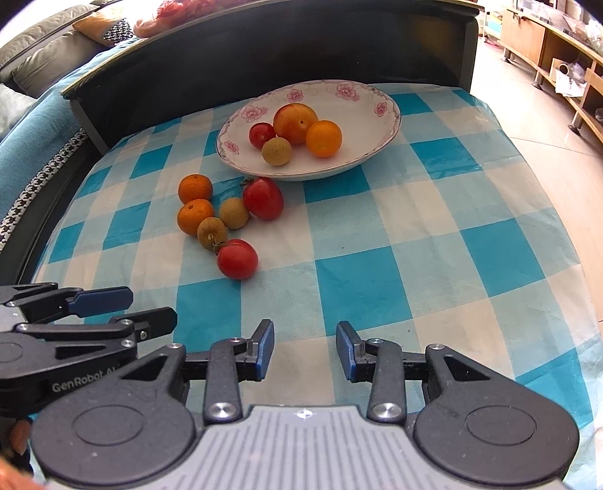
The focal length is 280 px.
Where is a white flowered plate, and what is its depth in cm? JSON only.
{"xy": [367, 116], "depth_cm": 26.3}
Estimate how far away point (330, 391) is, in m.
0.151
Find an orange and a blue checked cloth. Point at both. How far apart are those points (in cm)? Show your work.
Orange: pixel (323, 137), depth ≈ 22.6 cm
Blue checked cloth: pixel (440, 240), depth ≈ 18.6 cm
Gap in the image plane ≈ 12.4 cm
Depth gap = 22.6 − 18.6 = 4.0 cm
Total distance = √(gap in the image plane² + depth gap²) = √(12.4² + 4.0²) = 13.0 cm
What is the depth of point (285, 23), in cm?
24.8
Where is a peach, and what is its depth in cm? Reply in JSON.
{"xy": [294, 120], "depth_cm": 23.6}
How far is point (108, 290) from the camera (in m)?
0.172
